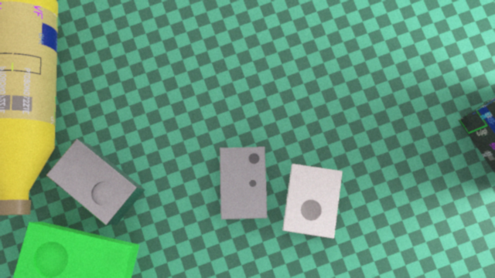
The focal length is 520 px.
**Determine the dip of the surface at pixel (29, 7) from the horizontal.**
about 38 degrees

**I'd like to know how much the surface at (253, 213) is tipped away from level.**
about 1 degree

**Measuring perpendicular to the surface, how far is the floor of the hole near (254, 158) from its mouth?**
about 8 millimetres

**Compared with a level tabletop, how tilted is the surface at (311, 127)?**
about 0 degrees

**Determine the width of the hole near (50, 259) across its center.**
about 32 millimetres

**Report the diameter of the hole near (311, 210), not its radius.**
about 20 millimetres

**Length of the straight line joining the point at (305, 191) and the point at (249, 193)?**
about 53 millimetres

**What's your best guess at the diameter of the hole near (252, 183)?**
about 7 millimetres

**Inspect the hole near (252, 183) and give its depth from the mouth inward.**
about 4 millimetres

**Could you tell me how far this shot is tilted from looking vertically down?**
about 9 degrees

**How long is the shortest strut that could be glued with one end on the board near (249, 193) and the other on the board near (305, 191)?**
about 16 millimetres

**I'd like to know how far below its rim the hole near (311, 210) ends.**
about 12 millimetres

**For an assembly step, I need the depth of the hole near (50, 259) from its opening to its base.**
about 5 millimetres

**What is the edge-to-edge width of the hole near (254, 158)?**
about 11 millimetres

